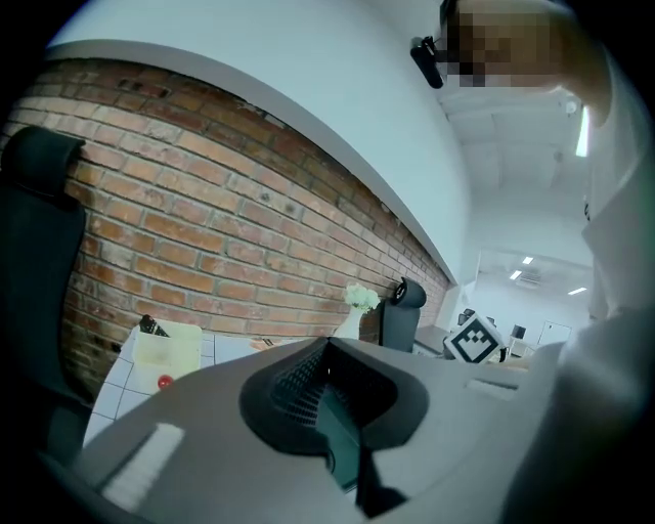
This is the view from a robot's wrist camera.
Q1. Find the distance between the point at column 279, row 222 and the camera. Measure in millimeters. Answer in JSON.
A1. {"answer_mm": 460}

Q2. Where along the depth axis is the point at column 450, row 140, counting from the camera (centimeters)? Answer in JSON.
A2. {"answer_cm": 96.4}

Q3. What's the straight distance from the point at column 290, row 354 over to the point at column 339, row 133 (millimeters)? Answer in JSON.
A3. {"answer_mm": 502}

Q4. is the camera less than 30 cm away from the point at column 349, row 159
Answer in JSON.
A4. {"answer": false}

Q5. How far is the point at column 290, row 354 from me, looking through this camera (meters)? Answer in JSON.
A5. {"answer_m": 0.081}

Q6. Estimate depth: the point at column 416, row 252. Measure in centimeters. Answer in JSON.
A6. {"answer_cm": 102.0}

